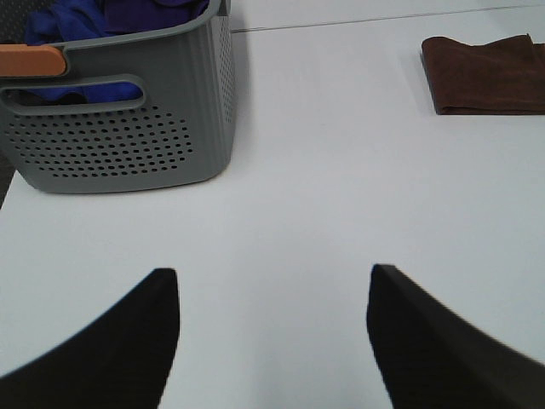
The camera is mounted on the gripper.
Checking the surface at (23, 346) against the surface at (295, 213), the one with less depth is the surface at (23, 346).
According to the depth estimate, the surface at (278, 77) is 60.3cm from the camera.
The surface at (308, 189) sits 46.6cm from the camera.
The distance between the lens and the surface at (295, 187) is 46.8cm.
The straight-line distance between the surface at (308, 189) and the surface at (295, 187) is 1.5cm.
